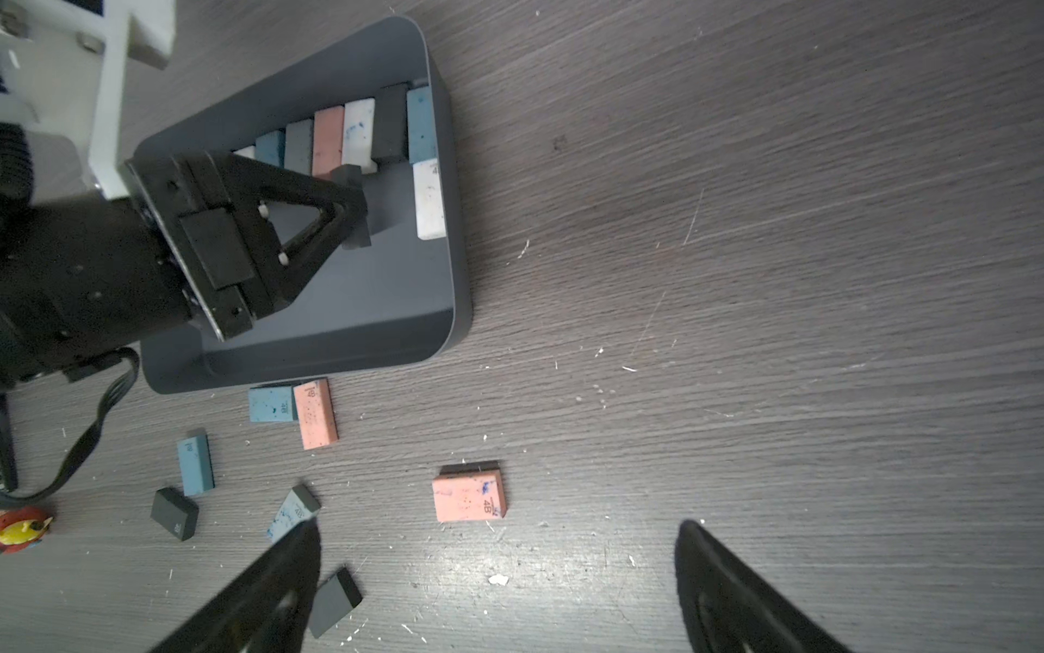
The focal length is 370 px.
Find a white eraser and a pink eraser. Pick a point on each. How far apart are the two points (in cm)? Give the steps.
White eraser: pixel (426, 171), depth ~ 23.6 cm
Pink eraser: pixel (469, 495), depth ~ 22.6 cm
Gap across the image ~ 19.3 cm
Depth gap = 23.6 - 22.6 = 1.0 cm
Distance = sqrt(gap across the image**2 + depth gap**2) = sqrt(19.3**2 + 1.0**2) = 19.3 cm
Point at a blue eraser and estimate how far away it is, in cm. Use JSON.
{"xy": [193, 452], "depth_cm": 31.7}
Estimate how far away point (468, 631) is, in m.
0.235
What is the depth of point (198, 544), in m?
0.331
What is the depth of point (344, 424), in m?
0.272
